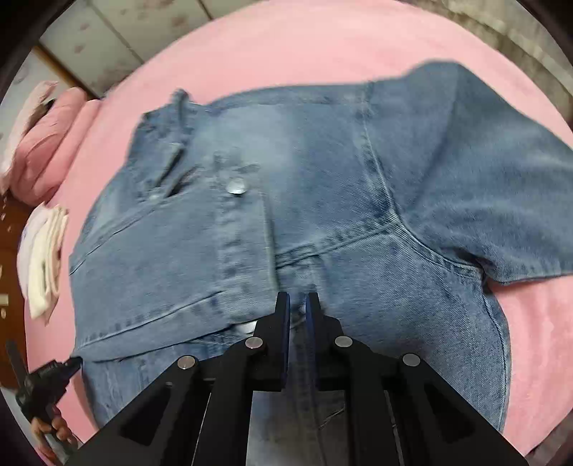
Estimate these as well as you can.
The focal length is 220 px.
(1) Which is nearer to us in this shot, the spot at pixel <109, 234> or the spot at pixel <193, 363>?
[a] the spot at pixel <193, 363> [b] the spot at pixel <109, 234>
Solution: a
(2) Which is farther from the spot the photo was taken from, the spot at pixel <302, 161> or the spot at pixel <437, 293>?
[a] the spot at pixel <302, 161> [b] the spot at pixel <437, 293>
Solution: a
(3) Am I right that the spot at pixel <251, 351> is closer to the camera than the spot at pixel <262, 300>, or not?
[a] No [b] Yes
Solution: b
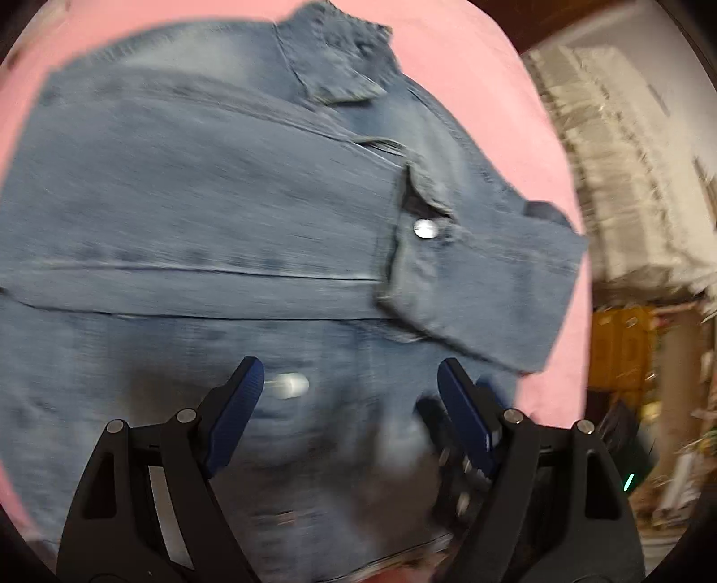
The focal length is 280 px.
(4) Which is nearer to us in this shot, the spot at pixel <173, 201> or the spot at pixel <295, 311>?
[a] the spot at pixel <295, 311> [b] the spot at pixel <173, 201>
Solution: b
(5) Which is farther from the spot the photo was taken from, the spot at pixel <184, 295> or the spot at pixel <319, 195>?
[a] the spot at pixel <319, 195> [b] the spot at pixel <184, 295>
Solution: a
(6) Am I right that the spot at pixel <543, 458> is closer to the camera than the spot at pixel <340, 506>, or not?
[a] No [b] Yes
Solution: b
